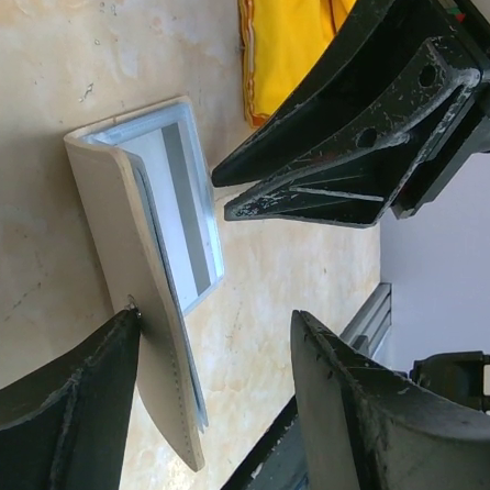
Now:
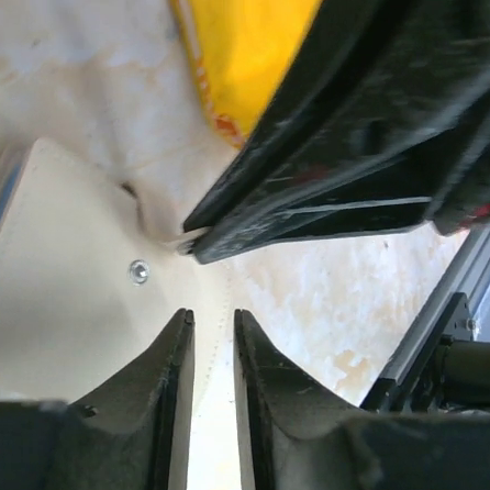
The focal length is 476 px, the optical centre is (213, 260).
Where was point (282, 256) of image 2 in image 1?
[269, 242]
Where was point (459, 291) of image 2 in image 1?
[363, 335]
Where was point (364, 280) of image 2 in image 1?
[310, 290]
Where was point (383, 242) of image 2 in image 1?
[324, 268]
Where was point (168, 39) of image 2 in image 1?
[235, 52]
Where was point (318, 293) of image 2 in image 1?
[284, 283]
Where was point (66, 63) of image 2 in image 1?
[186, 39]
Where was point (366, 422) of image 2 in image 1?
on the gripper
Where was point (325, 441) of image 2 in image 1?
on the gripper
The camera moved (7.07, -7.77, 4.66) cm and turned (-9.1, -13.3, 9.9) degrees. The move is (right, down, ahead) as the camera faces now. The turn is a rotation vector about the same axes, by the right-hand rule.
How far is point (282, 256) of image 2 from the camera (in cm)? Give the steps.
Match in image 1: (269, 242)
Lens distortion: small
With the camera's turn undone = (269, 242) rotated by (9.1, 13.3, -9.9) degrees = (377, 142)
Shift in y = 142 - 256 = -114 px
Pixels from centre = 142 - 260 = -118 px
Depth = (focal length * move down - pixels from centre * move ahead) / shift = (476 * (-7.77) - (-118) * 4.66) / (-114) = (-3698.52 - (-549.88)) / (-114) = -3148.64 / (-114) = 27.6 cm
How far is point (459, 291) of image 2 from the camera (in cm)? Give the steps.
Match in image 1: (363, 335)
Lens distortion: small
With the camera's turn undone = (363, 335) rotated by (9.1, 13.3, -9.9) degrees = (500, 223)
Shift in y = 223 - 291 = -68 px
Pixels from centre = 223 - 260 = -37 px
Depth = (focal length * move down - pixels from centre * move ahead) / shift = (476 * (-7.77) - (-37) * 4.66) / (-68) = (-3698.52 - (-172.42)) / (-68) = -3526.1 / (-68) = 51.9 cm
